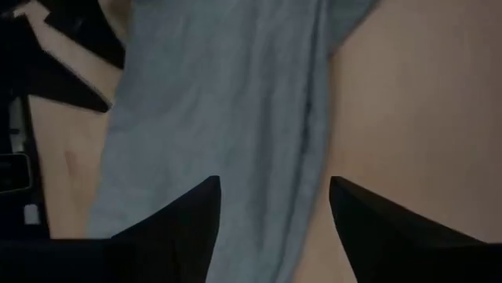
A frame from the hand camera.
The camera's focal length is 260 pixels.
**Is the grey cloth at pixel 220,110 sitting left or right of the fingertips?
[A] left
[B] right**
A

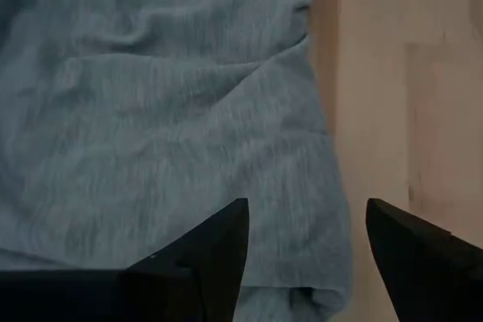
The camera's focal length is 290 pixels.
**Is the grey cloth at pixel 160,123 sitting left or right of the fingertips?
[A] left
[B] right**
A

